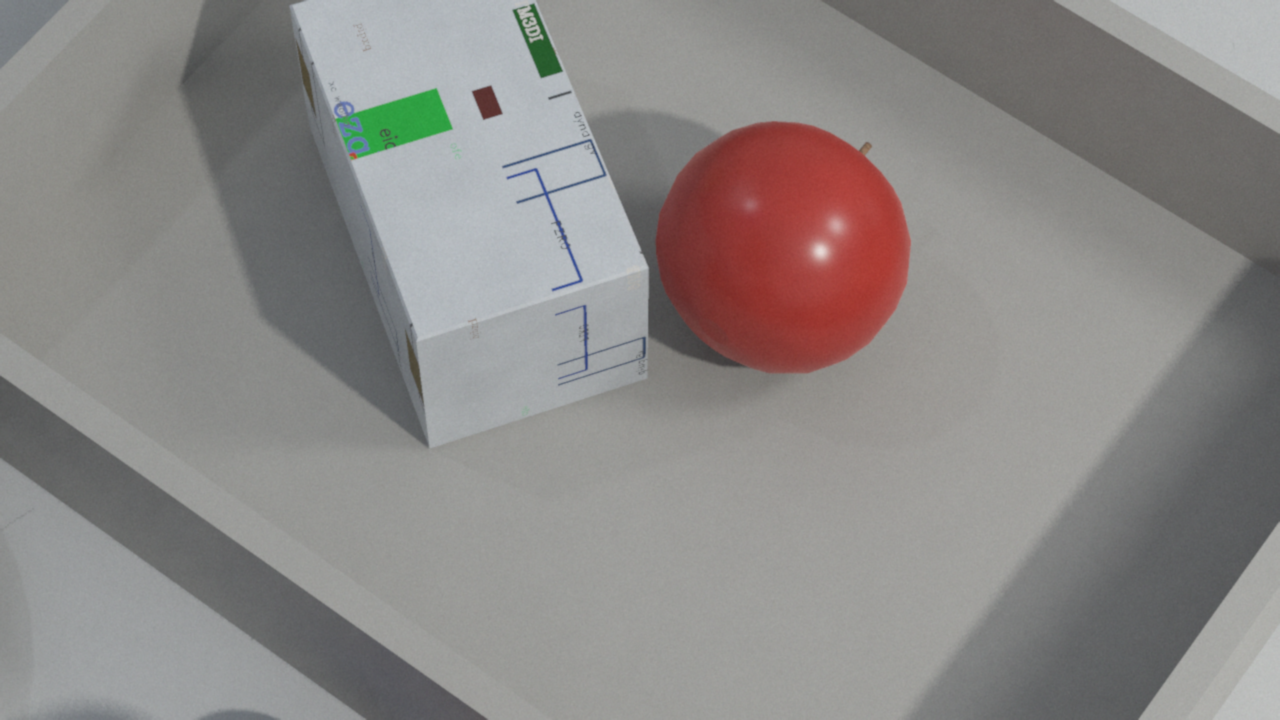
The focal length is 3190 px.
How far into the scene is the surface at (571,154), counting from the camera?
A: 952 mm B: 1790 mm C: 507 mm D: 270 mm
A: 952 mm
How far is the surface at (1006,622) from me, looking through this camera?
A: 959 mm B: 2004 mm C: 8755 mm D: 4189 mm
A: 959 mm
So how far away from us is the box @ (474,206) in this picture?
A: 1458 mm B: 944 mm
B: 944 mm
what depth is the surface at (163,307) at
A: 1617 mm B: 629 mm C: 1009 mm
C: 1009 mm
I'd like the distance from the camera to the surface at (909,125).
A: 1041 mm B: 1532 mm
A: 1041 mm
What's the depth of the surface at (299,231) in this frame?
A: 1022 mm B: 1604 mm
A: 1022 mm
Give me the range from the camera to the surface at (380,275).
A: 2626 mm B: 965 mm C: 1592 mm
B: 965 mm
The surface at (874,602) — depth?
A: 532 mm B: 294 mm C: 962 mm D: 163 mm
C: 962 mm
